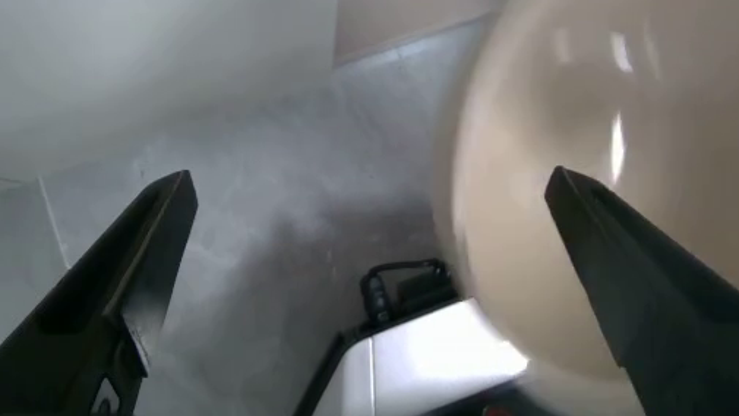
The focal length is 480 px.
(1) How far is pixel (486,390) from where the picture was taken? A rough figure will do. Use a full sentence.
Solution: The camera is separated from pixel (486,390) by 48 cm.
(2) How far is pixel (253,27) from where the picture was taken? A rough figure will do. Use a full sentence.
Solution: The camera is separated from pixel (253,27) by 42 cm.
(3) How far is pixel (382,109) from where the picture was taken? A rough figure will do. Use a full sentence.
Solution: The camera is separated from pixel (382,109) by 73 cm.
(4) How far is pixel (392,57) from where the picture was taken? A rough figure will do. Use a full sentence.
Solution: The camera is separated from pixel (392,57) by 73 cm.
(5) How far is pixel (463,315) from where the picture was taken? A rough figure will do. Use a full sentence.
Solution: The camera is separated from pixel (463,315) by 47 cm.
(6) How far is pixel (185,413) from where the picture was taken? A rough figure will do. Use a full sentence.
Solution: The camera is separated from pixel (185,413) by 68 cm.
